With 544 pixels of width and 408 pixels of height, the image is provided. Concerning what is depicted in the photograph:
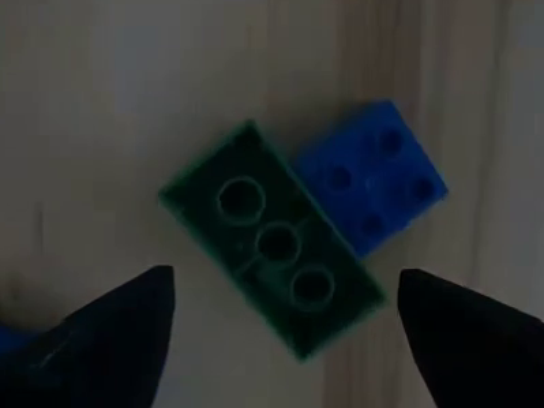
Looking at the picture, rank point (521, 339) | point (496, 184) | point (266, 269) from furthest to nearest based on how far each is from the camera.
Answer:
1. point (496, 184)
2. point (266, 269)
3. point (521, 339)

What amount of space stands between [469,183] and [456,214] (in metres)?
0.011

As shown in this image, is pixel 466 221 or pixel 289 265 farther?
pixel 466 221

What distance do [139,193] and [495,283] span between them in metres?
0.123

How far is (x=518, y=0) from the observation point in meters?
0.137

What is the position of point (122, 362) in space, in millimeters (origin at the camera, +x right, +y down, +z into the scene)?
(-25, 27, 73)

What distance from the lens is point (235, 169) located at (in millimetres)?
117

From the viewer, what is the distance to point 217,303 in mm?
147

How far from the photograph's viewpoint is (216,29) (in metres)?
0.130

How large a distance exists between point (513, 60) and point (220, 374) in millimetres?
139

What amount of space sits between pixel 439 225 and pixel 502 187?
24mm

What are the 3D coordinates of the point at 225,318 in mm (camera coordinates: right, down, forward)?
(-16, 38, 148)

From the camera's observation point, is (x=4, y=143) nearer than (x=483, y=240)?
Yes

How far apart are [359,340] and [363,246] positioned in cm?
4.6

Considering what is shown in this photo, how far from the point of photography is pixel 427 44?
137 mm

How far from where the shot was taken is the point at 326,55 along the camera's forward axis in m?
0.134

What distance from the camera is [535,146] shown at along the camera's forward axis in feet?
0.481

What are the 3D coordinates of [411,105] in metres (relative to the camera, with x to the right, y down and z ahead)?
(0.043, -0.030, 0.140)

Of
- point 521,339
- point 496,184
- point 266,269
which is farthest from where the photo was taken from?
point 496,184

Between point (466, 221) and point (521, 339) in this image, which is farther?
point (466, 221)

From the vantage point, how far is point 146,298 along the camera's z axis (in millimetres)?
85

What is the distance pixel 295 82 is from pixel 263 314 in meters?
0.069

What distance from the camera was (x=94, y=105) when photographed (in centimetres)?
13.0
